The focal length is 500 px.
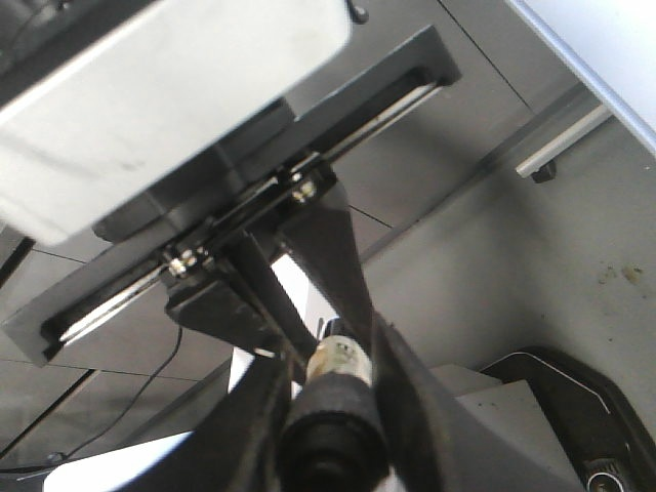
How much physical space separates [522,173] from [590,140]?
152 mm

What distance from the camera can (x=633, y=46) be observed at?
14.25 inches

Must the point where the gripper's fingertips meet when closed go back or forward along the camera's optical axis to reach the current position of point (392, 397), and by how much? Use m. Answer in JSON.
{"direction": "back", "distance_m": 0.031}

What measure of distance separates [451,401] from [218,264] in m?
0.083

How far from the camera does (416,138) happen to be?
0.999 meters

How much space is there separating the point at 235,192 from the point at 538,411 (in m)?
0.928

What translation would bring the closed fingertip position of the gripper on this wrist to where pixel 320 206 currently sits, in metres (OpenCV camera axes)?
(-0.004, -0.040, 0.029)

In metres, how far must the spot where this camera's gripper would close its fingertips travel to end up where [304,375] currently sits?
0.026

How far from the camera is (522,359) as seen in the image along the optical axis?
98.9cm

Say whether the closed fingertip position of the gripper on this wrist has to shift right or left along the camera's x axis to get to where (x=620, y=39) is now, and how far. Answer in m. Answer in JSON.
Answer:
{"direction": "right", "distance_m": 0.214}

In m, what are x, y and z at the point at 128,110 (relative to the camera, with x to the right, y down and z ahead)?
(-0.028, -0.017, 0.072)

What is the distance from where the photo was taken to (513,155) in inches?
44.17

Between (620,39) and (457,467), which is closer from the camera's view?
(457,467)

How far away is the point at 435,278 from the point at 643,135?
851 mm

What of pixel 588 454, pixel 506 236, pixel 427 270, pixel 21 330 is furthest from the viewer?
pixel 427 270

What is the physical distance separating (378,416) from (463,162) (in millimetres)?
1086

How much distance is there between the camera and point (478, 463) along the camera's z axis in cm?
6.3

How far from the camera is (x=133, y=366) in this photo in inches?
55.65

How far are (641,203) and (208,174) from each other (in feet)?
3.411

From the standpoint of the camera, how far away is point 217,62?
0.237ft

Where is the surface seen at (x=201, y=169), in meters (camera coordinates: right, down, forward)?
(-0.029, -0.015, 0.121)

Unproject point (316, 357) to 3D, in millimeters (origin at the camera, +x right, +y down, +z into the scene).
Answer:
(-2, 24, 99)

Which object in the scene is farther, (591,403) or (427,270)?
(427,270)

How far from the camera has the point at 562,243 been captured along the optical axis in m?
1.036

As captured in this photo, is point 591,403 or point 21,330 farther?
point 591,403

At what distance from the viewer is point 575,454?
87.0cm

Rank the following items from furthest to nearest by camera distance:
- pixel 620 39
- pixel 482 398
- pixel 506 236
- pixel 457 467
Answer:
pixel 506 236
pixel 482 398
pixel 620 39
pixel 457 467
